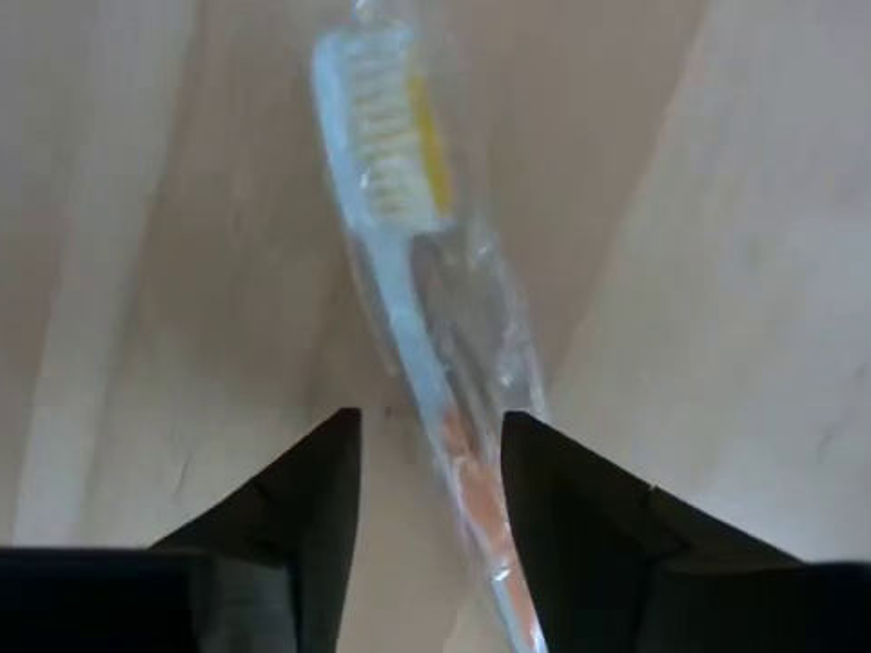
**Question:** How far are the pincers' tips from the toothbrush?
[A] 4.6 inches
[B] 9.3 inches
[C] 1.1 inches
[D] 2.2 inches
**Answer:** D

